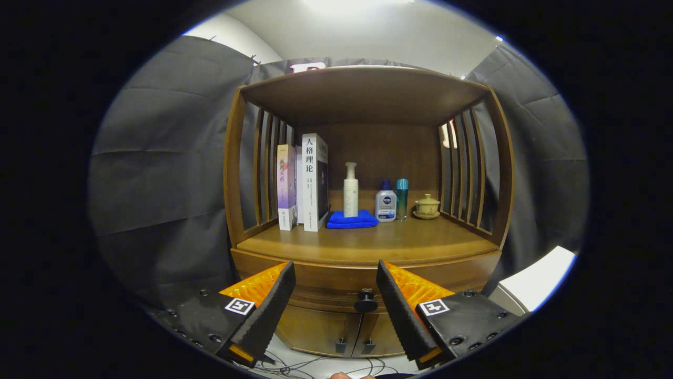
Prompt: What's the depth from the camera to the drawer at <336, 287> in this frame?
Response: The depth is 25.4 centimeters.

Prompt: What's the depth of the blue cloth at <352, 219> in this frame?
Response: The depth is 43.8 centimeters.

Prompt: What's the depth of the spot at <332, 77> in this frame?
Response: The depth is 25.9 centimeters.

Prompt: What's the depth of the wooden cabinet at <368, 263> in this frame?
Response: The depth is 25.4 centimeters.

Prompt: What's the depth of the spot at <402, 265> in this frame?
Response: The depth is 24.8 centimeters.

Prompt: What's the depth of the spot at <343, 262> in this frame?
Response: The depth is 25.8 centimeters.

